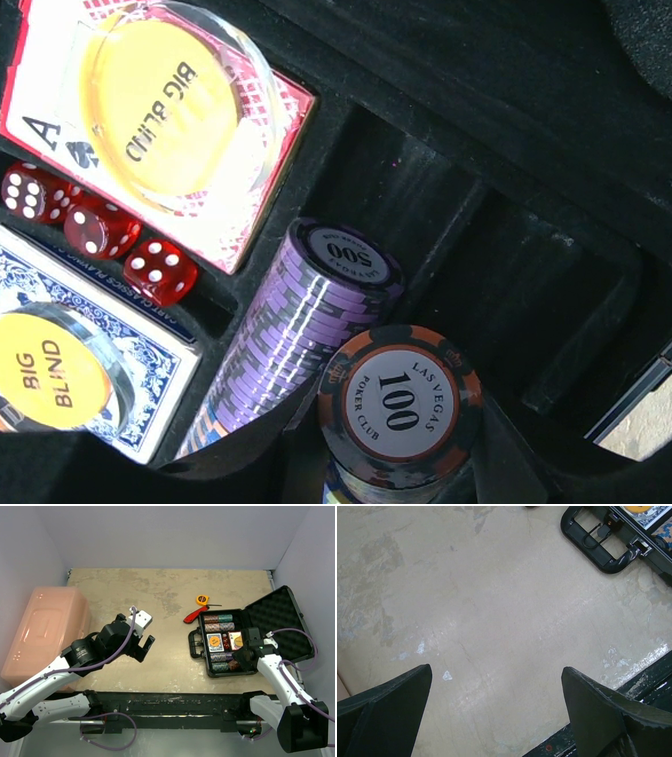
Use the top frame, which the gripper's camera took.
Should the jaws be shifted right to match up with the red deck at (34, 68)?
Nope.
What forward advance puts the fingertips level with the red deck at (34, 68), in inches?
Around 2.6 in.
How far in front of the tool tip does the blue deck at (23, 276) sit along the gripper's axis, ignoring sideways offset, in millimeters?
Around 47 mm.
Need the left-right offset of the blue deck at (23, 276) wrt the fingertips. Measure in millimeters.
Left by 139 mm.
